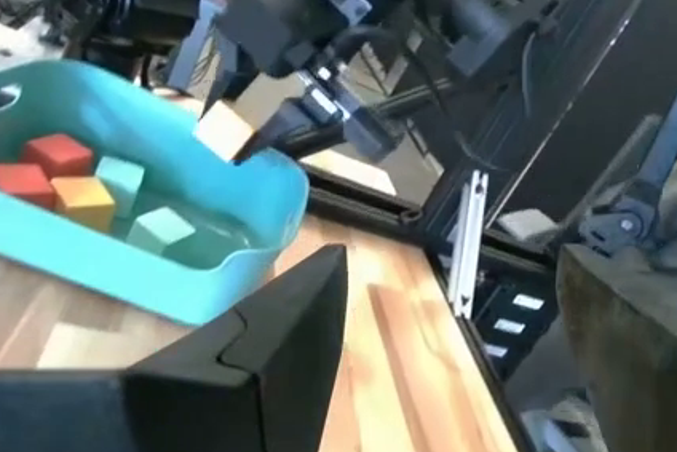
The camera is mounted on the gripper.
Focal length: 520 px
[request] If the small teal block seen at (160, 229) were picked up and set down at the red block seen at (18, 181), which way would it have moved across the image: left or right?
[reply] left
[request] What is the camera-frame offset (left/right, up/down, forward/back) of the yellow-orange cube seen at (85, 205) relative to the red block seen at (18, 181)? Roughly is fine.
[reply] right by 3 centimetres, down by 2 centimetres, forward by 1 centimetre
